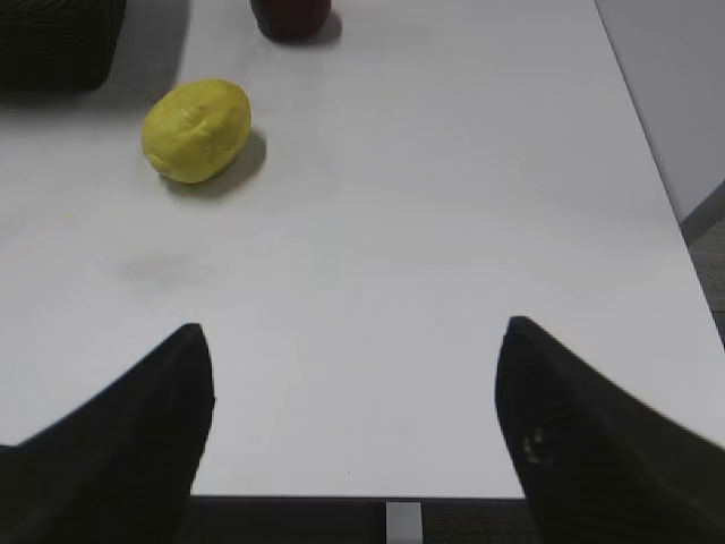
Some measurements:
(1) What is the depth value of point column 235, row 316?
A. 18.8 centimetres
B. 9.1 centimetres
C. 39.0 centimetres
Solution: C
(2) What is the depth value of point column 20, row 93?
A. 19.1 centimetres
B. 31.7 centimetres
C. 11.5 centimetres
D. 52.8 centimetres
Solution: D
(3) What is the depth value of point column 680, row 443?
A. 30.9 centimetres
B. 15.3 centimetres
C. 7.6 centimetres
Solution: C
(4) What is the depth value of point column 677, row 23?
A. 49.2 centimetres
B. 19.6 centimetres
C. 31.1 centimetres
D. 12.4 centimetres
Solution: A
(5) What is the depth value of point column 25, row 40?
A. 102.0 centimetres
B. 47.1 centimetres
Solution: B
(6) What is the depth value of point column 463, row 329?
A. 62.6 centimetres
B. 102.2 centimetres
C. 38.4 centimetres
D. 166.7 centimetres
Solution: C
